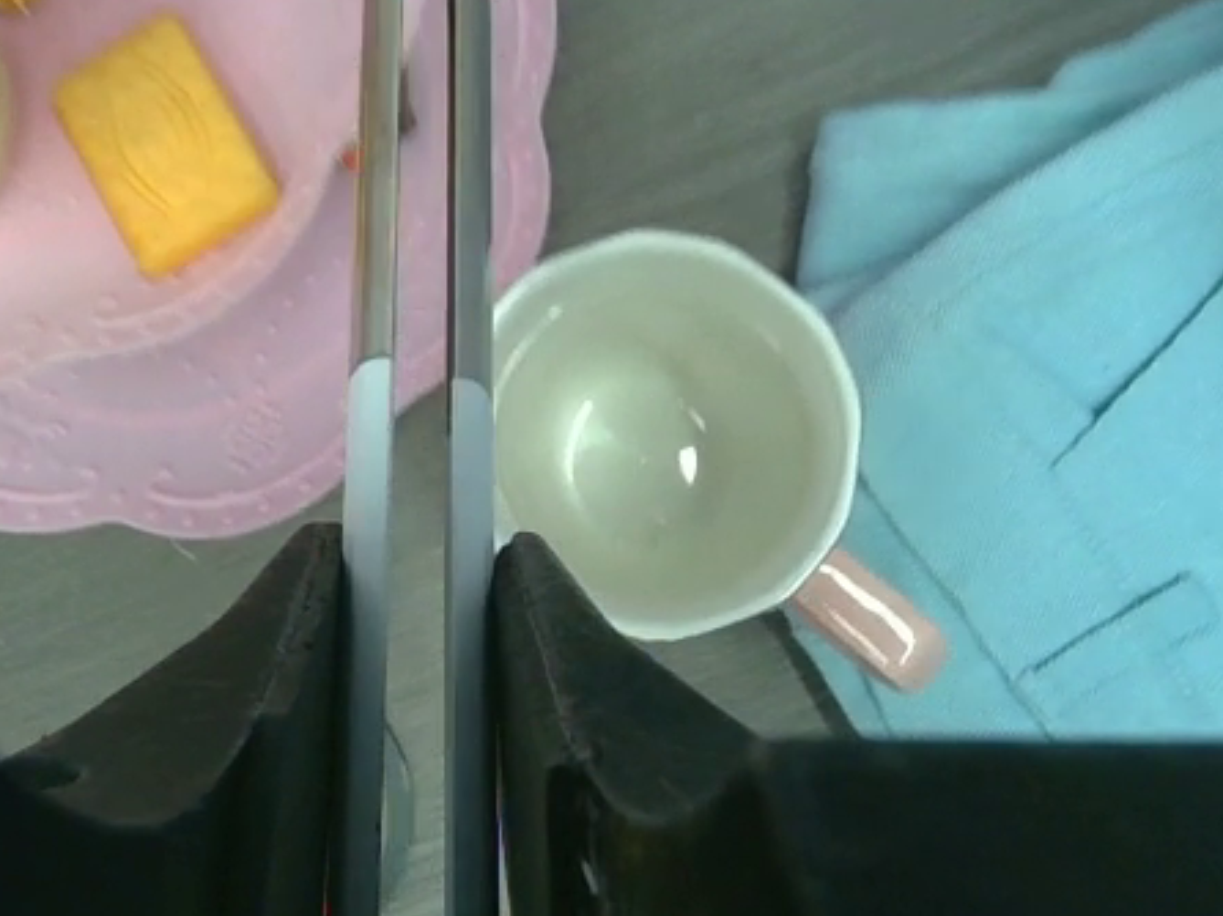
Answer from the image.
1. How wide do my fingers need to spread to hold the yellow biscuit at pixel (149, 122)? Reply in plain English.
Measured across, the yellow biscuit at pixel (149, 122) comes to 35 mm.
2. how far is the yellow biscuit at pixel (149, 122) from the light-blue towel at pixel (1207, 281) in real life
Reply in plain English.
The light-blue towel at pixel (1207, 281) and the yellow biscuit at pixel (149, 122) sit about 261 mm from each other.
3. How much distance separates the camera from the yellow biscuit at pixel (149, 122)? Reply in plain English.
Along the camera's viewing axis, the yellow biscuit at pixel (149, 122) is 260 mm out.
